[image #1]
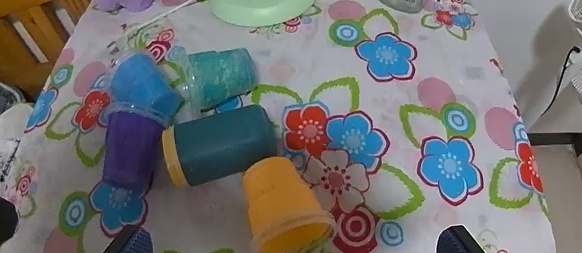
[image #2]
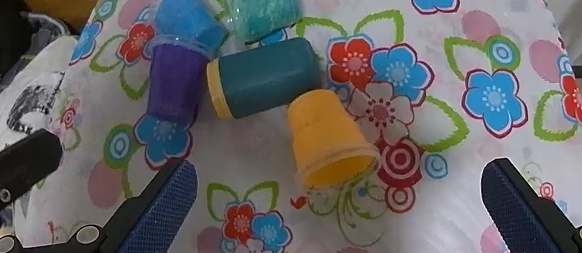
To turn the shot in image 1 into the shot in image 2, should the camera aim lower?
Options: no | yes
yes
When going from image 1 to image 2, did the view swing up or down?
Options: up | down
down
